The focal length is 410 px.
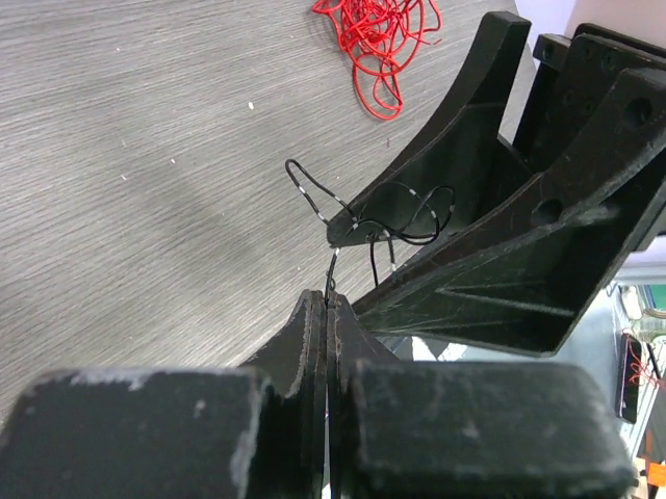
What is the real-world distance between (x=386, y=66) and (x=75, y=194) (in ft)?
1.04

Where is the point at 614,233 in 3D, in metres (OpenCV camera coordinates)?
(0.086, -0.006, 0.124)

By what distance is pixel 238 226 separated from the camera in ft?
1.00

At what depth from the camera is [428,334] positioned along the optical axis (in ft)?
0.52

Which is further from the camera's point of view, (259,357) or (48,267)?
(48,267)

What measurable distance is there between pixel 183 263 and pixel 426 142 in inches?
7.18

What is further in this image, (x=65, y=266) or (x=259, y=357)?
(x=65, y=266)

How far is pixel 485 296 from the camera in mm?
148

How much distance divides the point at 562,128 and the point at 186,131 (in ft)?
0.78

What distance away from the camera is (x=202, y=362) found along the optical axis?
279 millimetres

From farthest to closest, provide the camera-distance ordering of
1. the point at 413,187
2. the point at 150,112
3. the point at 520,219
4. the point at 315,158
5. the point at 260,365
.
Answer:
the point at 315,158 > the point at 150,112 > the point at 413,187 > the point at 520,219 > the point at 260,365

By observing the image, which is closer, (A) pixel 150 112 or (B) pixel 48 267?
(B) pixel 48 267

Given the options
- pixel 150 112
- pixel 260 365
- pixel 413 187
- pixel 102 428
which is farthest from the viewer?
pixel 150 112

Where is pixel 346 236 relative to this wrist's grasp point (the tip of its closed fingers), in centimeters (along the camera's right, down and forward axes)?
(0.9, -2.6, 5.1)

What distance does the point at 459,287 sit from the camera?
146 mm

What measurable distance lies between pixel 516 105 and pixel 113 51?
1.671ft

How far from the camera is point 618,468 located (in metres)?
0.03

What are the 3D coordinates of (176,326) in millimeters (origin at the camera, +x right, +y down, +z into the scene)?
(-105, 50, 271)

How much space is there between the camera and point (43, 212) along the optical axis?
0.23 metres

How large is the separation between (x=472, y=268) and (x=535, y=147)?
0.06 m

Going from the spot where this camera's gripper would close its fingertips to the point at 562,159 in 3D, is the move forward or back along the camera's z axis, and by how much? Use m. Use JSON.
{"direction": "back", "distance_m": 0.029}

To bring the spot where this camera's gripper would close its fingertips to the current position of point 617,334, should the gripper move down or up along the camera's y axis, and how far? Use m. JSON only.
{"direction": "down", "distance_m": 0.130}

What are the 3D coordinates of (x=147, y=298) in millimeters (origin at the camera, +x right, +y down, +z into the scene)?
(-120, 30, 261)

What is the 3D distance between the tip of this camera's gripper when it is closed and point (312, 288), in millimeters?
192

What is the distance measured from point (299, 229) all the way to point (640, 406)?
0.77 meters

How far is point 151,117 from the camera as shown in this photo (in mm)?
273

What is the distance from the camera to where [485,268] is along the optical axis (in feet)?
0.47
